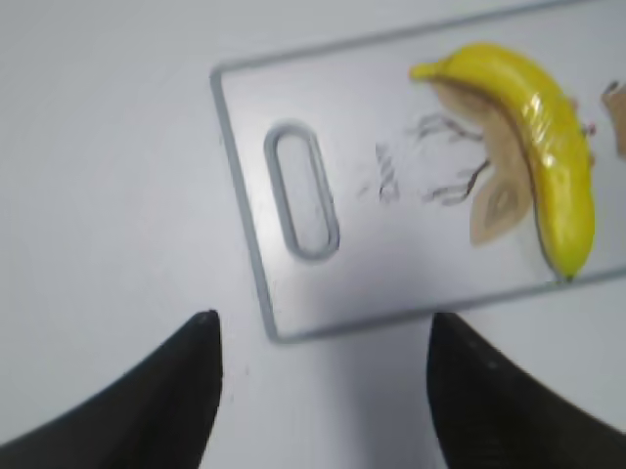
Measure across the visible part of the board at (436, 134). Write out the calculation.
True span ≈ 21.7 cm
Edge pixels: (415, 28), (471, 306)
Span in the image = sqrt((471 - 415)^2 + (306 - 28)^2) = 284 px
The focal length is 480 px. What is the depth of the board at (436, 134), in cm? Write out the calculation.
Distance from the camera = focal length * true span / span in the image = 480 * 21.7 / 284 = 36.7 cm
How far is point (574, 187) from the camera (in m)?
0.330
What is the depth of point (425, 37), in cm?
37.5
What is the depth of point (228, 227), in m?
0.362
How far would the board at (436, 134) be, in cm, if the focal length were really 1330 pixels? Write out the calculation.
Distance from the camera = focal length * true span / span in the image = 1330 * 21.7 / 284 = 101.6 cm
